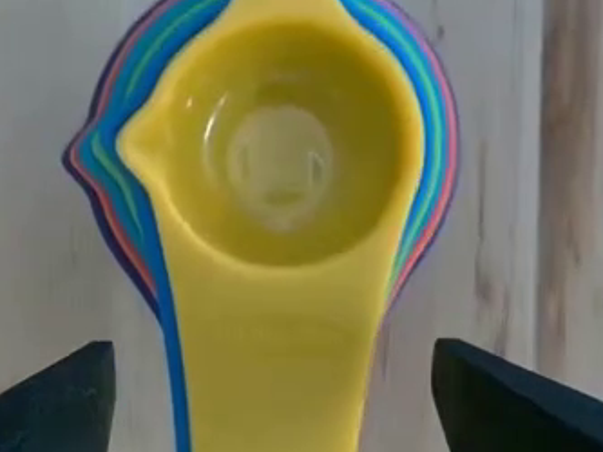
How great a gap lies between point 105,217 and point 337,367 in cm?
6.0

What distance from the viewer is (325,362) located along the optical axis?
11.6 cm

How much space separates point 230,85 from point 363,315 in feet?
0.18

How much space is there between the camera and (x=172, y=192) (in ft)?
0.38

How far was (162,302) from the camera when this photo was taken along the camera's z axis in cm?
11.8

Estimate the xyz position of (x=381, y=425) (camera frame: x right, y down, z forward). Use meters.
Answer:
(0.025, 0.064, 0.189)

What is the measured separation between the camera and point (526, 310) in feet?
0.63

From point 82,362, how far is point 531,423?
65 millimetres

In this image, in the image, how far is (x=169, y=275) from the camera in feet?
0.38

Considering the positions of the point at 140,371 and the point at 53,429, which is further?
the point at 140,371

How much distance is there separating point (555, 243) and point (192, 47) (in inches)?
5.17

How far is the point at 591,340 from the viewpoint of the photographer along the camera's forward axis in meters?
0.19

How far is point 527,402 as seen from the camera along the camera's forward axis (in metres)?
0.08

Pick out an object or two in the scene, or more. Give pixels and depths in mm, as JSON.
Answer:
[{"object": "nested measuring cups", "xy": [279, 172], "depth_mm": 126}]

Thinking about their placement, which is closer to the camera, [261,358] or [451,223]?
[261,358]

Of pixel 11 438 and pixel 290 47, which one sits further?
pixel 290 47

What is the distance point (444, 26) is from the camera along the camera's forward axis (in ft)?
0.64

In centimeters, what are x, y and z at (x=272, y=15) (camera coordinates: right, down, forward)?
(-0.6, -4.1, 11.8)
